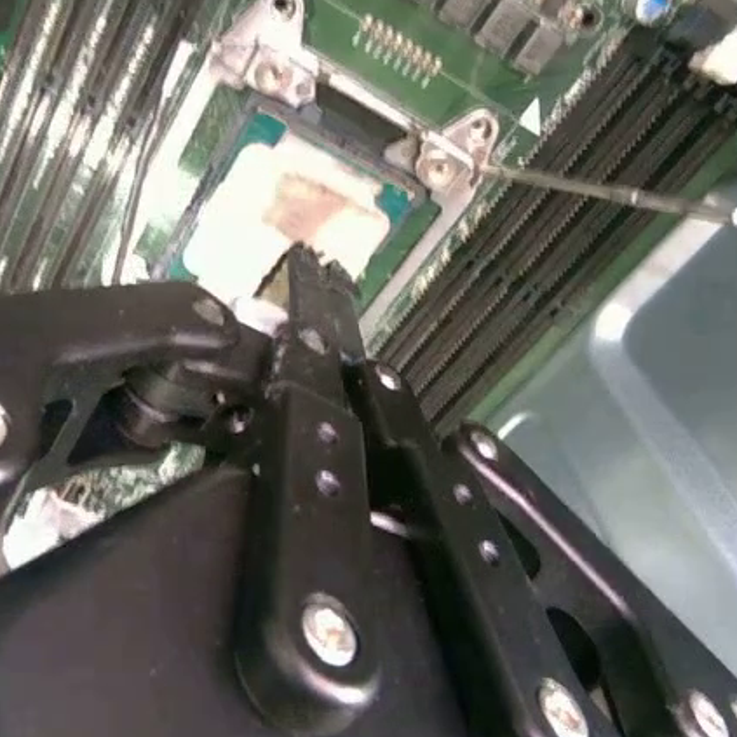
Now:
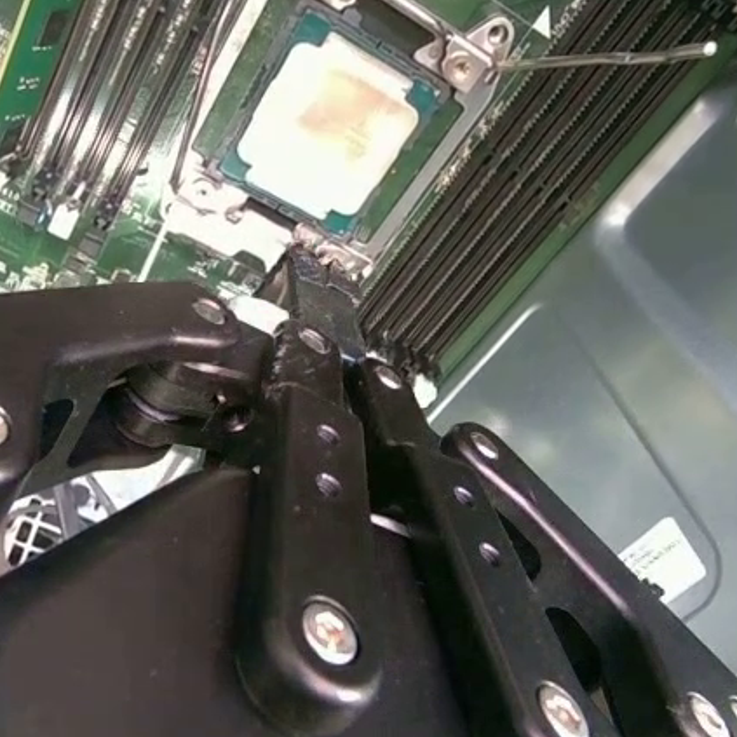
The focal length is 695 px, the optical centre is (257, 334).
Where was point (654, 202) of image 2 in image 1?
[655, 310]
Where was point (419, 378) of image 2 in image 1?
hidden
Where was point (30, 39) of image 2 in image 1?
out of view
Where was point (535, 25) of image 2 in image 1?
[522, 120]
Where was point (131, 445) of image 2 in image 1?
on the gripper
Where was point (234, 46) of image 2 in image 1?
[174, 146]
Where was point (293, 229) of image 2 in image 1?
hidden
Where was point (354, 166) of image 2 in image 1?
hidden
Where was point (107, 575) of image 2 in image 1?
on the gripper
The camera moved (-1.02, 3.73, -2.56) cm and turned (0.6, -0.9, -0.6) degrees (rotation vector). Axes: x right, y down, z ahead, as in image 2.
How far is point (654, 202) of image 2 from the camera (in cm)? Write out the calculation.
Same point in image 1: (655, 310)
Lens distortion: small
Corrected for the turn = (655, 310) rotated by (-0.6, 0.9, 0.6) degrees = (670, 321)
Disparity in y = 321 - 202 = 119 px
Pixels from centre = 321 - 334 = -13 px
Depth = (focal length * move down - pixels from centre * move ahead) / disparity = (695 * 3.73 - (-13) * (-2.56)) / 119 = (2592.35 - 33.28) / 119 = 2559.07 / 119 = 21.5 cm
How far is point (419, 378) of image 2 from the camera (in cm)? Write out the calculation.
Same point in image 1: hidden, so can't triangulate
Depth by eye ≈ 24.5 cm
